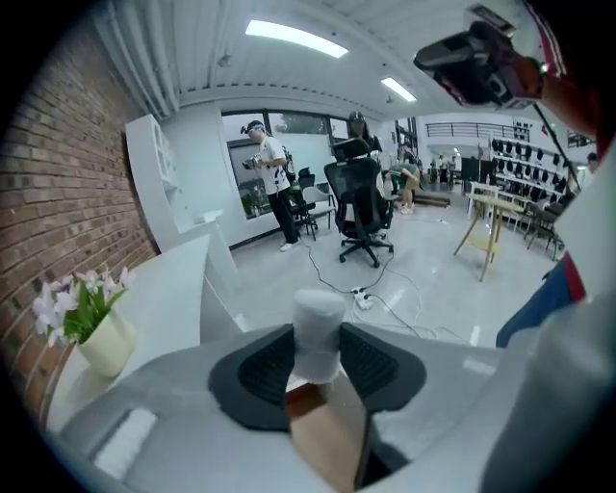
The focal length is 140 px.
how far past point x=278, y=309 is point x=237, y=180, depth-wise
Tell me briefly.
=> I'd say 129.7 cm.
Who's farther from the camera here, point x=206, y=317 or point x=399, y=287? Tell me briefly.
=> It's point x=399, y=287.
How far do you reckon point x=217, y=160 is from point x=278, y=309? Tell me briefly.
=> About 246.9 cm.
Based on this photo, what's the distance between point x=237, y=180 and point x=399, y=287? Tell me briefly.
=> ~301.1 cm
